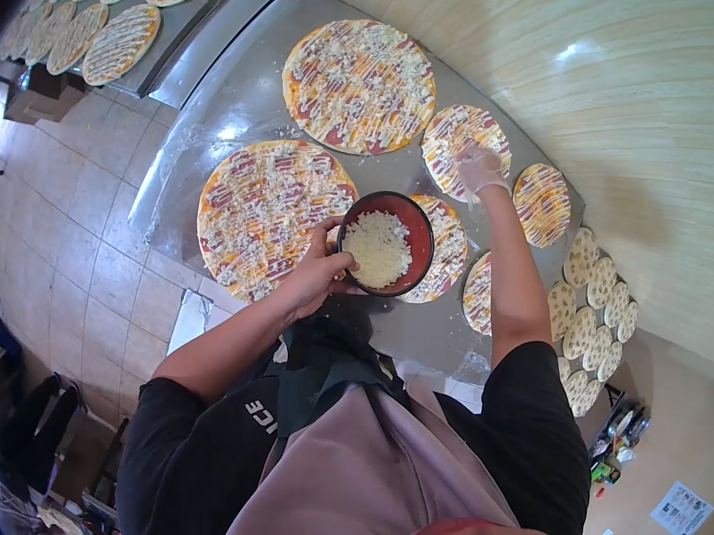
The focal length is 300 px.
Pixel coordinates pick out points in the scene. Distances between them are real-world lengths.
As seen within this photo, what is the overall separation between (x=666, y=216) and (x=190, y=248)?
1095 millimetres

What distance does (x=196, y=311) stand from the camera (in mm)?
1181

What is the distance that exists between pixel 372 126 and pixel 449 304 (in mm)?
399

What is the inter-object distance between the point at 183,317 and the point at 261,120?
1051mm

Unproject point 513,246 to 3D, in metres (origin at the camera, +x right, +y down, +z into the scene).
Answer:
(0.224, -0.032, 0.390)

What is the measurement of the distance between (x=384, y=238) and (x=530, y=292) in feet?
0.759

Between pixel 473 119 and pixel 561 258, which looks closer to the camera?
pixel 473 119

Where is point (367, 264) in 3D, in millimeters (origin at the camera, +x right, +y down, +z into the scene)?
(15, -5, 439)

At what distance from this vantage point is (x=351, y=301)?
57.4cm

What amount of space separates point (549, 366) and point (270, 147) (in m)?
0.512

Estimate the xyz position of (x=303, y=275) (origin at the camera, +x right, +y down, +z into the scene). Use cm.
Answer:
(-6.2, 0.9, 34.5)

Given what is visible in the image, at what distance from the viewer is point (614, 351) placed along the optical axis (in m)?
0.927

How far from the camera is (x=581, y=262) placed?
760 millimetres

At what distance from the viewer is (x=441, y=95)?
1.689 ft

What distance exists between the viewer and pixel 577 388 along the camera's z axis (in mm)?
899

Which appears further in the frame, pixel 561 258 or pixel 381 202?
pixel 561 258

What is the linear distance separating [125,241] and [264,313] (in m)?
1.204

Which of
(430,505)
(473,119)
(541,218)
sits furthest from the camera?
(541,218)

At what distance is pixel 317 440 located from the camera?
0.598ft

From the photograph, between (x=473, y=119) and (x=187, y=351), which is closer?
(x=187, y=351)

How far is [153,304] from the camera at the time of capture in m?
1.143

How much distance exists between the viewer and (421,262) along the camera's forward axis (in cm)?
44.2

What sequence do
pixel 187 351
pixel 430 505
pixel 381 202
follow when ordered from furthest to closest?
pixel 381 202 > pixel 187 351 > pixel 430 505
